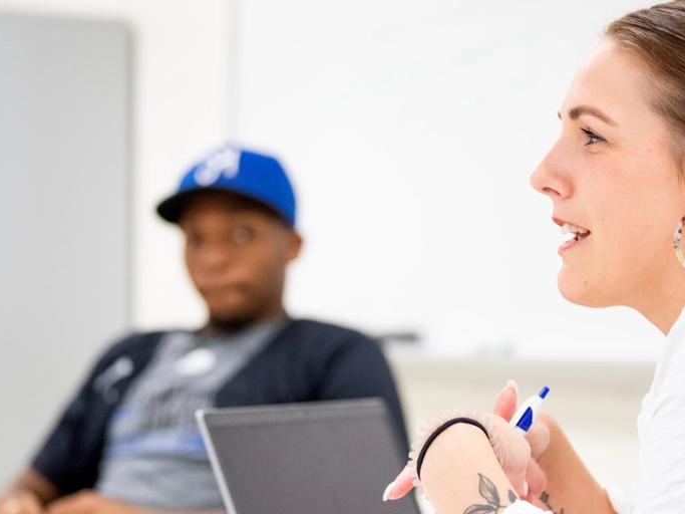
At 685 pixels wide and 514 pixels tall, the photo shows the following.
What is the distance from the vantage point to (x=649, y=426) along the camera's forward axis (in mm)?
874

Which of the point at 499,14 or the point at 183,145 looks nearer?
the point at 499,14

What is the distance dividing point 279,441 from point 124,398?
109 centimetres

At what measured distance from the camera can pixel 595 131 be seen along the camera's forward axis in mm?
1036

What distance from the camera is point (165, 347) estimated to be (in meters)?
2.26

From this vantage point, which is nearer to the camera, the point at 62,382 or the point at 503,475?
the point at 503,475

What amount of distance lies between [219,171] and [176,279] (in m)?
1.50

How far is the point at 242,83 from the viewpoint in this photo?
130 inches

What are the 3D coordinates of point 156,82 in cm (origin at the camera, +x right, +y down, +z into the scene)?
(-53, -50, 368)

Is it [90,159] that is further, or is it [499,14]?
[90,159]

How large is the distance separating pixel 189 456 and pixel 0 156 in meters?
1.82

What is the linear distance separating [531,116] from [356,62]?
60 cm

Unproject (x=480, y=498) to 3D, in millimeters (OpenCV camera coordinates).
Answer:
(98, 171, 901)

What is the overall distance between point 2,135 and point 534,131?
1.72 meters

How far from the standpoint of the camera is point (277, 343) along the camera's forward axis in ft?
6.98

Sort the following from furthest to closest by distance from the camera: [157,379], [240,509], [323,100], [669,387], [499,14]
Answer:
[323,100] → [499,14] → [157,379] → [240,509] → [669,387]

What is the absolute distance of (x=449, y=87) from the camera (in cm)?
273

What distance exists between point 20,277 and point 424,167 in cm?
138

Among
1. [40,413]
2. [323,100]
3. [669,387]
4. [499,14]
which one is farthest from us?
[40,413]

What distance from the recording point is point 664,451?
827 millimetres

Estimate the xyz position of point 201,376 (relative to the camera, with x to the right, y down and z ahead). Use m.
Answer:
(-0.23, 0.20, 2.11)

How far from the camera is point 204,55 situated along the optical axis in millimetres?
3531

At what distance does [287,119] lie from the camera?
3173 mm
